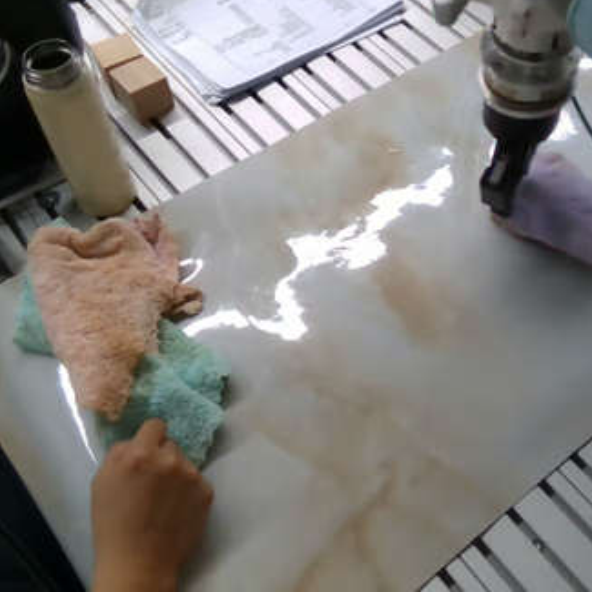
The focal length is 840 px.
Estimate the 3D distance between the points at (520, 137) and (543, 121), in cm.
2.7
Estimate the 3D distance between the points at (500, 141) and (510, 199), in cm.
11.5
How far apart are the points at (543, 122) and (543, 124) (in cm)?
0.2
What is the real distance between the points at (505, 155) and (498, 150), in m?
0.009
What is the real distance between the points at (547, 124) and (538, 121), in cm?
1.3
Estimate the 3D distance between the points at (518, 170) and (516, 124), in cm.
8.8
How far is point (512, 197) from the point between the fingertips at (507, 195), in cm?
1.3
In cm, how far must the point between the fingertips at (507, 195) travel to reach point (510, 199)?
1.9
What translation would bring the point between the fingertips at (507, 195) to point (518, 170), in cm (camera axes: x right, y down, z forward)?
0.4, -2.0, -6.6
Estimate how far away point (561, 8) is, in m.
0.578
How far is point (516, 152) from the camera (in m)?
0.801
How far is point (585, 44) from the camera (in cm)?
56.2
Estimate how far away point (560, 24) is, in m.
0.672
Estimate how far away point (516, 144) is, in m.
0.791
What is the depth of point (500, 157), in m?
0.810
